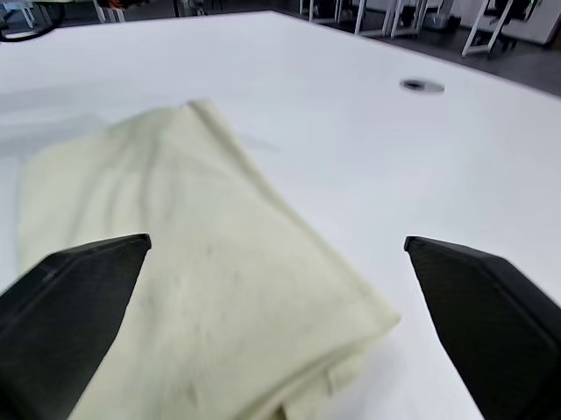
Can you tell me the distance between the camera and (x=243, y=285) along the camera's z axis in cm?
14.5

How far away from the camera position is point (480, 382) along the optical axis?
6.4 cm

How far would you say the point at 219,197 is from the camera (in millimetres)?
200

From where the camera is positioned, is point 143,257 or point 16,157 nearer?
point 143,257

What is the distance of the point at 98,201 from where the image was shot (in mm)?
195

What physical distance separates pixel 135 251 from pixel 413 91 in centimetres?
41.5

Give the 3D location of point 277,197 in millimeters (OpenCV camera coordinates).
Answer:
(-2, -21, 202)

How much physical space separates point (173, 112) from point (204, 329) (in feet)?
0.865

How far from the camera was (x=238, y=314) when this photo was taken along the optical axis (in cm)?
13.2

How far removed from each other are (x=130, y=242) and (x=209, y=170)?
5.70 inches

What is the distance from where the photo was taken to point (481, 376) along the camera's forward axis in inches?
2.50

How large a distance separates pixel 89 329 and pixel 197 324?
6.2 cm

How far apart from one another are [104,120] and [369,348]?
336mm

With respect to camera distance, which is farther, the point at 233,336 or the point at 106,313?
the point at 233,336

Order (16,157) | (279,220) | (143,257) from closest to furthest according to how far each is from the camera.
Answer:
1. (143,257)
2. (279,220)
3. (16,157)

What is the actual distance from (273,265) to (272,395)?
6.6cm

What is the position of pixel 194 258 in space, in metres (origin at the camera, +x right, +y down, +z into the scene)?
(-0.051, 0.020, 0.157)

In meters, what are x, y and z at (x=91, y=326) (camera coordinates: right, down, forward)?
(-0.049, 0.027, 0.070)

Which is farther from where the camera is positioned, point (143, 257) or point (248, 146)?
point (248, 146)

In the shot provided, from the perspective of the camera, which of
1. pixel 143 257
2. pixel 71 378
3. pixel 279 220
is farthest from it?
pixel 279 220

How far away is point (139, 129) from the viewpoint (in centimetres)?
27.3

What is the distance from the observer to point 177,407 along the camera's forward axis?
0.331 feet

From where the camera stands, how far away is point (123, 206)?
0.628ft
